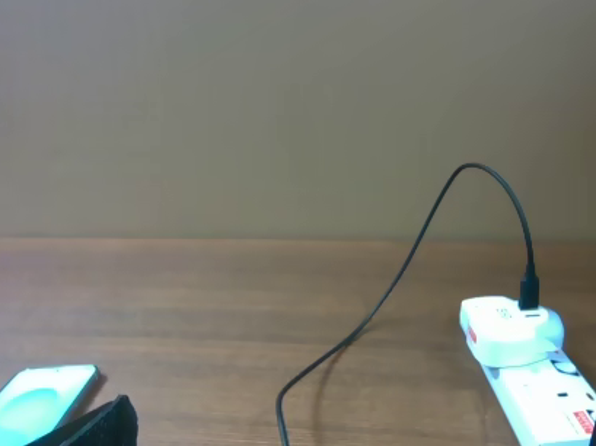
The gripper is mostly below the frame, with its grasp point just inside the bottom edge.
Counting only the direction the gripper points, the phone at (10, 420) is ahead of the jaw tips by 19 centimetres.
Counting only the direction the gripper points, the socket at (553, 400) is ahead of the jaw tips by 19 centimetres.
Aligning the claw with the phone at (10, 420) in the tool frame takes 26 centimetres left and 19 centimetres down.
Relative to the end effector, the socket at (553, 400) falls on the right.
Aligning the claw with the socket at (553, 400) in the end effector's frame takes 13 centimetres right and 16 centimetres down.
